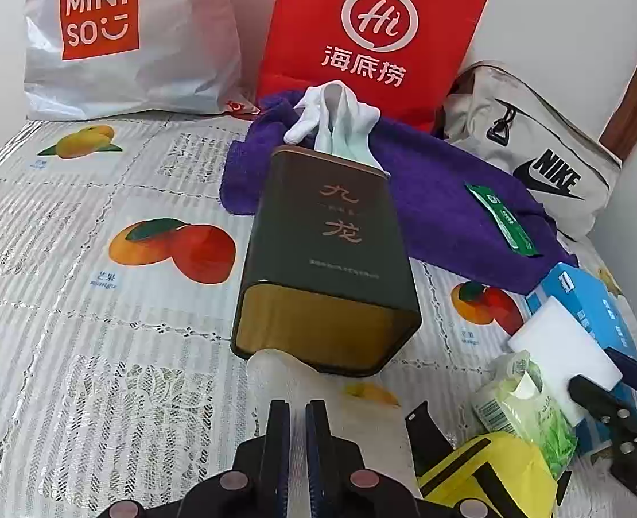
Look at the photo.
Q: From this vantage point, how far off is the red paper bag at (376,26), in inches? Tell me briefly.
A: Roughly 13.2 inches.
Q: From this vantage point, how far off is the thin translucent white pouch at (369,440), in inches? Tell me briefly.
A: Roughly 5.0 inches.
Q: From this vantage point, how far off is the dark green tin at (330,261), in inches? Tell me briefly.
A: Roughly 5.9 inches.
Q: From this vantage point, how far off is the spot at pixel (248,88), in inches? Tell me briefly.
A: Roughly 16.2 inches.
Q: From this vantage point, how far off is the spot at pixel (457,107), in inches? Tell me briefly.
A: Roughly 17.6 inches.
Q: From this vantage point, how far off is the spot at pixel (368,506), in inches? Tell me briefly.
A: Roughly 2.4 inches.
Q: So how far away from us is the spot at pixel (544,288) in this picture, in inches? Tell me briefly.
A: Depth: 10.8 inches.
